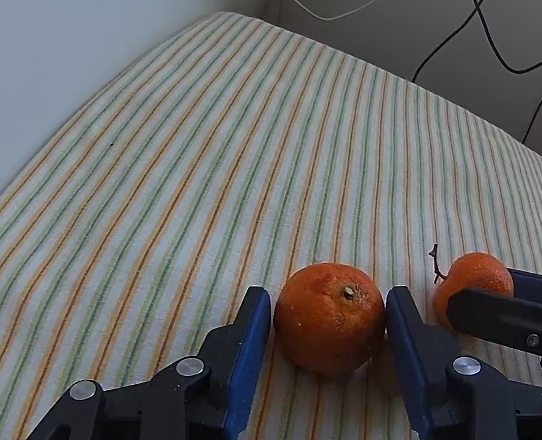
I want to know how far the surface at <22, 125> is from the camera. Report lengths in cm.
Answer:
13.4
I want to know how far the surface at <541, 211> is from the camera. Report lengths in cm.
Answer:
21.8
I want to know how far the surface at <209, 352> is from the camera. Report lengths in cm.
Answer:
8.6
I want to know how far the surface at <68, 378> is from the camera. Report lengths in cm.
Answer:
9.9
I want to know how far the surface at <533, 422> is from the camera. Report lengths in cm.
Answer:
5.3
I want to know how far the surface at <526, 166> is from the camera. Report lengths in cm.
Answer:
24.8
Depth of the surface at <105, 233> from the viewer (cm)?
Answer:
13.6
